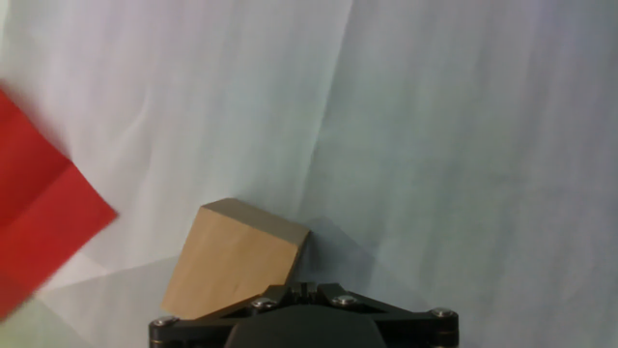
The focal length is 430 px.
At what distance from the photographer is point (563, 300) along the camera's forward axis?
280 millimetres

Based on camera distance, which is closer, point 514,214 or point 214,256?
point 214,256

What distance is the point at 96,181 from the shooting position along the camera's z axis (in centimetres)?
29.2

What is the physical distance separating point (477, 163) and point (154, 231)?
21.6 cm

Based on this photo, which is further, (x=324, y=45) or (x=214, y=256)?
(x=324, y=45)

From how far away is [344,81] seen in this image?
0.284 metres

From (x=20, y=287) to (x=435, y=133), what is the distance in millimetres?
295

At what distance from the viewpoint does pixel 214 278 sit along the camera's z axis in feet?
0.703

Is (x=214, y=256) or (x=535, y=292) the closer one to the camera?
(x=214, y=256)

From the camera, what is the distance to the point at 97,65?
0.952 feet

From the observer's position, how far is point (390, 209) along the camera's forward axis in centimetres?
28.4

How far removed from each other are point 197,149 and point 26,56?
130 millimetres

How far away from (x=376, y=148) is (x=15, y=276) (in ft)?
0.844

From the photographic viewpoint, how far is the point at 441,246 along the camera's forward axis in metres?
0.283

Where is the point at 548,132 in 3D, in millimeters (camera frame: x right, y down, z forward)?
(150, -24, 278)

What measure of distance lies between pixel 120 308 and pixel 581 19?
1.157ft

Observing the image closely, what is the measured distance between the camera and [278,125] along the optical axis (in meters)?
0.286

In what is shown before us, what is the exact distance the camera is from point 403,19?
281mm

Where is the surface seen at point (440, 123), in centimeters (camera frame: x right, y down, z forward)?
(8.3, -3.0, 28.1)

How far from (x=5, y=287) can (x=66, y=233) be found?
0.188 ft

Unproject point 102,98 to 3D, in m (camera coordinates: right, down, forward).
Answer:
(-0.139, -0.048, 0.291)
